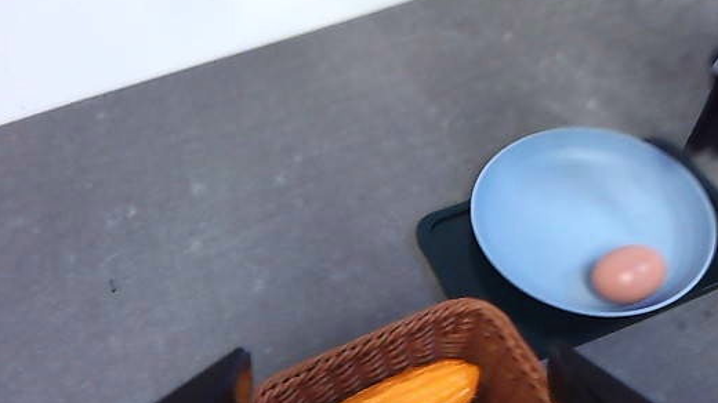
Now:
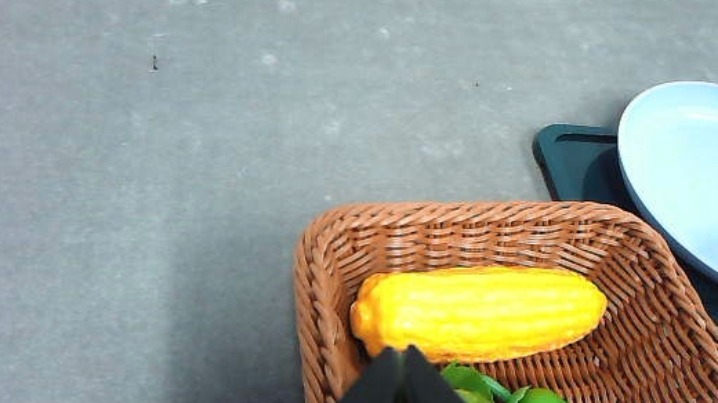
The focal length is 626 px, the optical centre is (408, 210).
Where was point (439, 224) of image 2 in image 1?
[339, 364]
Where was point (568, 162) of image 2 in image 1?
[445, 244]
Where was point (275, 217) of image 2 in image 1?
hidden
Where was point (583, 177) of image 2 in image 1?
[460, 251]
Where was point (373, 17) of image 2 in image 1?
[269, 169]
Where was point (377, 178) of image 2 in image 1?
[302, 318]
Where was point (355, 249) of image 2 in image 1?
out of view
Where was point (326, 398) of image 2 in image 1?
out of view
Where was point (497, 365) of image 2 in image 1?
out of view
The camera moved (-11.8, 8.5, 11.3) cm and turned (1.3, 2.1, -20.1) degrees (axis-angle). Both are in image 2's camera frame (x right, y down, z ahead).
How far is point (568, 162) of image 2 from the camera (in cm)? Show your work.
Match in image 1: (445, 244)
Lens distortion: small
With the camera's turn undone = (445, 244) rotated by (-1.3, -2.1, 20.1) degrees = (406, 265)
Disparity in x = 406 − 568 = -162 px
Pixels from centre = 406 − 408 = -2 px
Depth = (focal length × move right − pixels from centre × move ahead) / disparity = (626 × (-11.8) − (-2) × 11.3) / (-162) = (-7386.8 − (-22.6)) / (-162) = -7364.2 / (-162) = 45.5 cm
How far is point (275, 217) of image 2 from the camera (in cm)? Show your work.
Match in image 1: hidden, so can't triangulate
Depth by eye ≈ 37.6 cm
